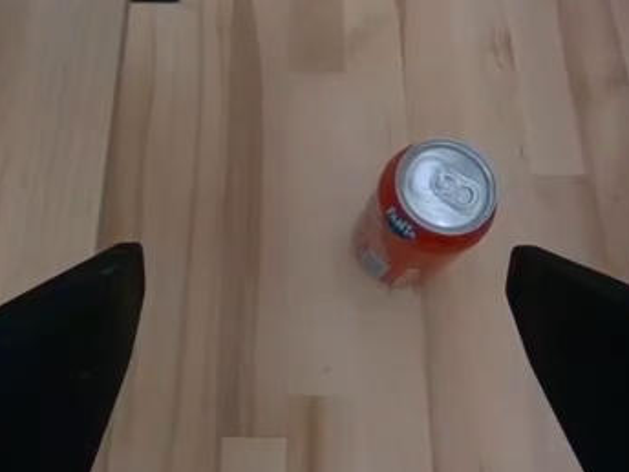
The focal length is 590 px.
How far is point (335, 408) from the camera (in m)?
0.387
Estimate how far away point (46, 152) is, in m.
0.291
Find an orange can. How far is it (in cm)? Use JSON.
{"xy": [425, 214], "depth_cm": 31.0}
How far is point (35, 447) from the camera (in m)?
0.069
